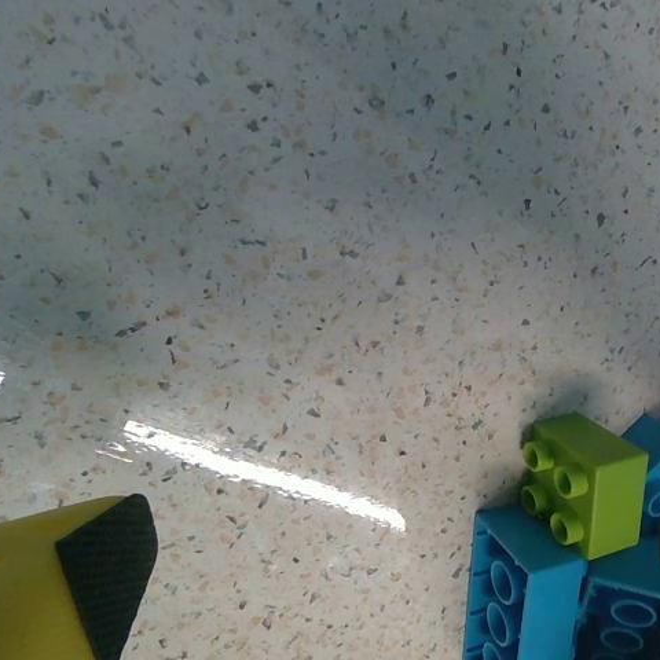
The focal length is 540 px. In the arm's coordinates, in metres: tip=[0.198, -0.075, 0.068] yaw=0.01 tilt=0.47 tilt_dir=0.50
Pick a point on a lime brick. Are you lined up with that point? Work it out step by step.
Lime brick: at (587, 481)
Where the gripper would land: (321, 404)
Offset right in the image ≈ 0.069 m
Offset up in the image ≈ -0.025 m
Image right, in the arm's axes = (cos(yaw), sin(yaw)) = (cos(0.01), sin(0.01)) = (1.000, 0.010)
Image up, in the arm's axes = (-sin(yaw), cos(yaw)) = (-0.010, 1.000)
Move = offset right × image right + offset up × image up = 0.069 × (1.000, 0.010) + (-0.025) × (-0.010, 1.000) = (0.069, -0.024) m
Target = tip + move = (0.198, -0.075) + (0.069, -0.024) = (0.267, -0.099) m
Distance to move = √(0.069² + (-0.024)²) = 0.073 m
Lined up (within 0.02 m)? 0.073 ≥ 0.02, so no
